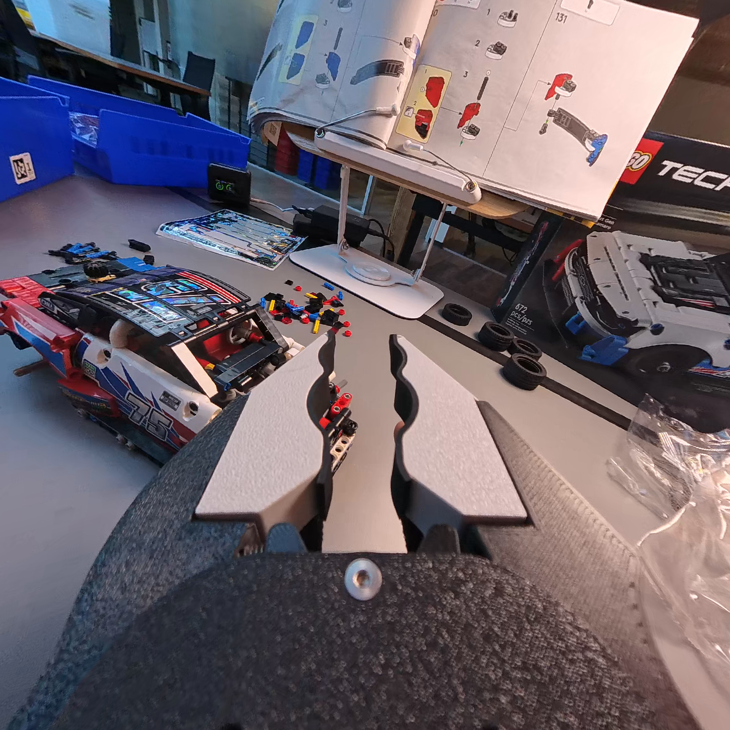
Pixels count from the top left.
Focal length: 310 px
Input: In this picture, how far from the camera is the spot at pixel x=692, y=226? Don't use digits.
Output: three hundred sixteen millimetres
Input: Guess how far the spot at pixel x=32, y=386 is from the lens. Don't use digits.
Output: one hundred ninety-five millimetres
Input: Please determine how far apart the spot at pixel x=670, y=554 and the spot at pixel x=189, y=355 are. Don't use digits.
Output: three hundred fifteen millimetres
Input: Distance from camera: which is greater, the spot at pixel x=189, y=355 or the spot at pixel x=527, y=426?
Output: the spot at pixel x=527, y=426
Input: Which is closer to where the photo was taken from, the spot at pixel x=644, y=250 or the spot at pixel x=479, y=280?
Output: the spot at pixel x=644, y=250
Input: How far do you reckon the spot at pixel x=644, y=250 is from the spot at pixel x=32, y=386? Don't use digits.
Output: five hundred sixty-six millimetres
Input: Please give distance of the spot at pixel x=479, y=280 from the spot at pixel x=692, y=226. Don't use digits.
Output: three thousand twenty-five millimetres
